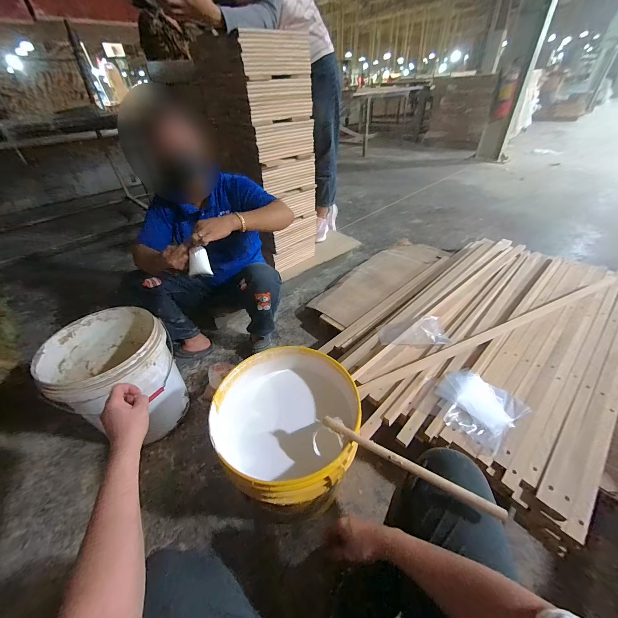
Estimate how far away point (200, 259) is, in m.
0.784
